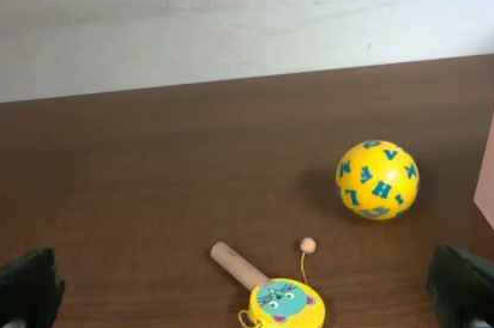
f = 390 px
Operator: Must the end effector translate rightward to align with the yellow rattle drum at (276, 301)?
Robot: Yes.
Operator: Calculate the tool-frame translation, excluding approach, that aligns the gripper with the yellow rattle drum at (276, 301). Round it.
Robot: 2 cm right; 15 cm down.
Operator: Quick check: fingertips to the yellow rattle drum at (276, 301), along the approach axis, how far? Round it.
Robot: Roughly 11 cm.
